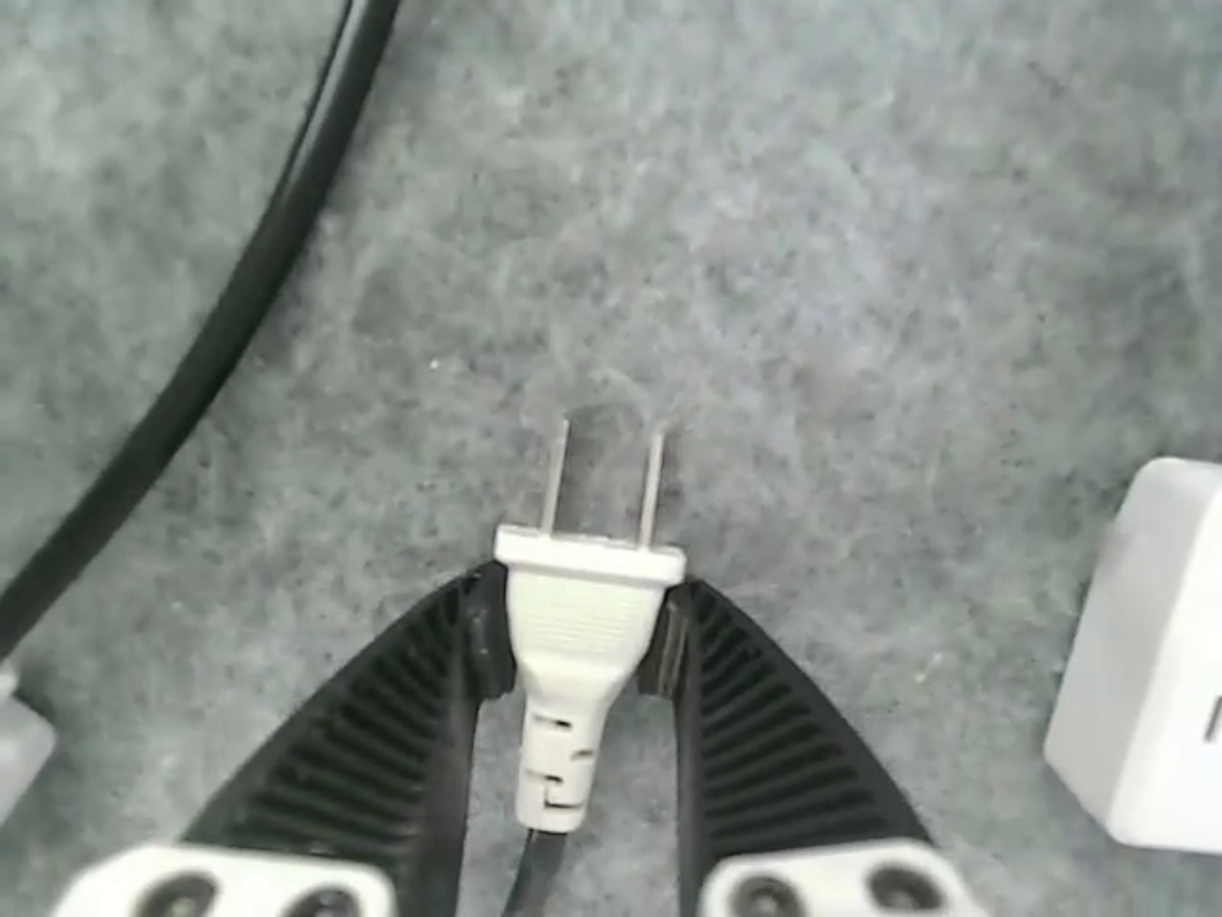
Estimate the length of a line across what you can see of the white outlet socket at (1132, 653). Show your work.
Actual size ≈ 4.6 cm
Endpoints: (1132, 484), (1132, 845)
Size in pixels = 845 - 484 = 361 px
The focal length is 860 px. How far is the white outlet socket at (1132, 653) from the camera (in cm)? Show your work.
Depth = focal length * actual size / size in pixels = 860 * 4.6 / 361 = 11.0 cm
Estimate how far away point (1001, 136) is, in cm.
9.9
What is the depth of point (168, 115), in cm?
9.4
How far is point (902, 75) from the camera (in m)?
0.097
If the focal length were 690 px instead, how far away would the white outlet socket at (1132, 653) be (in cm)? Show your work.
Depth = focal length * actual size / size in pixels = 690 * 4.6 / 361 = 8.8 cm
